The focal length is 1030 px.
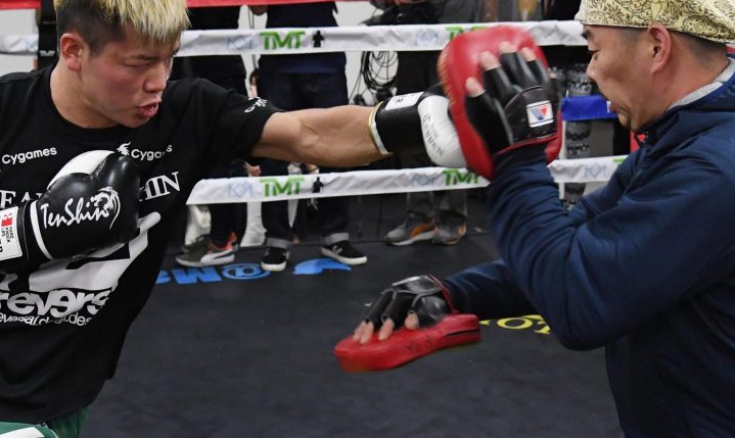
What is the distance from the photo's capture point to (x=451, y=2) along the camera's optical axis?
16.8 feet

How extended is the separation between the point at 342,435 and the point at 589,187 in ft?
12.3

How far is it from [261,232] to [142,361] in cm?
157

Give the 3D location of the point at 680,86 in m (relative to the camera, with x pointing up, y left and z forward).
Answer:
(0.20, -0.48, 1.57)

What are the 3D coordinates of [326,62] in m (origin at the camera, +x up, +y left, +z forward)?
(0.73, 0.19, 4.83)

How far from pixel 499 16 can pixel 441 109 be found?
18.2ft

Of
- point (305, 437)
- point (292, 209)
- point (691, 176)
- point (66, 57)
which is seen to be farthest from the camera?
point (292, 209)

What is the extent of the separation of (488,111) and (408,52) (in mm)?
3710

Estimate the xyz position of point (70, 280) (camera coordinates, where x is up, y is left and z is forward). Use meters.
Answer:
(-0.11, 0.54, 1.90)

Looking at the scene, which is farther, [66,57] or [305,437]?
[305,437]

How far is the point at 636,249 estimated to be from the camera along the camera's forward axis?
1452mm

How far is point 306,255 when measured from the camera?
201 inches

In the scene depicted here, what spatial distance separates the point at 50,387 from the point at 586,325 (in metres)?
1.01

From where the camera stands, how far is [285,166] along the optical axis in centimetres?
504

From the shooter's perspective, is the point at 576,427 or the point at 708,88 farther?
the point at 576,427

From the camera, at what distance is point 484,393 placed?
3.54m

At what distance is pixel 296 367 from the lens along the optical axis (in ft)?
12.5

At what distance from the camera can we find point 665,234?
4.72 feet

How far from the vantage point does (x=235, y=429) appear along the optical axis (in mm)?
3320

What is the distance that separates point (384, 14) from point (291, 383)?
2.33m

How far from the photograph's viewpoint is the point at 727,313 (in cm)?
150

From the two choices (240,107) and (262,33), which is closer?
(240,107)

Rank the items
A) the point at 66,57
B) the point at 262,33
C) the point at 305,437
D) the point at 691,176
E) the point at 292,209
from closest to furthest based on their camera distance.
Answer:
the point at 691,176
the point at 66,57
the point at 305,437
the point at 262,33
the point at 292,209
